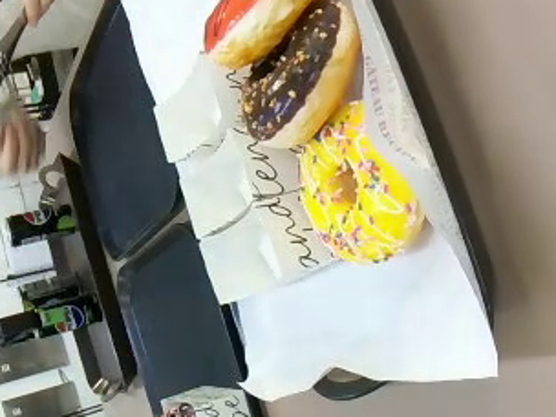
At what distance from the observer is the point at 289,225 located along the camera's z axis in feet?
1.39

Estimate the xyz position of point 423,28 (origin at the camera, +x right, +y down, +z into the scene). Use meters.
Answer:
(0.082, -0.103, 0.364)

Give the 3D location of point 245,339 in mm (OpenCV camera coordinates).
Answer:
(-27, 111, 559)

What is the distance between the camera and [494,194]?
1.128 ft

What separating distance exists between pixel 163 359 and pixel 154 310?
6.2 cm

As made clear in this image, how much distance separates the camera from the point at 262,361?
1.747ft

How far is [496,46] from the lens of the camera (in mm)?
324

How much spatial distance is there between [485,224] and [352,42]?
0.400 feet

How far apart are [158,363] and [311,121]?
498 millimetres

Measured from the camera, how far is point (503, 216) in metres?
0.34

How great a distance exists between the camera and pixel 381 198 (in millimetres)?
345

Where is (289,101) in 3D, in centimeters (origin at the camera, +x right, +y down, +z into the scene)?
(0.7, -6.1, 37.8)

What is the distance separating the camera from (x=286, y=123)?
1.240 ft

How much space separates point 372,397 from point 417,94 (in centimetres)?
22.5

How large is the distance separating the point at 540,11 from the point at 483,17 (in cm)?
3.6

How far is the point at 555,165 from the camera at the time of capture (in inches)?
12.06

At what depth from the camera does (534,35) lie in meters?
0.30
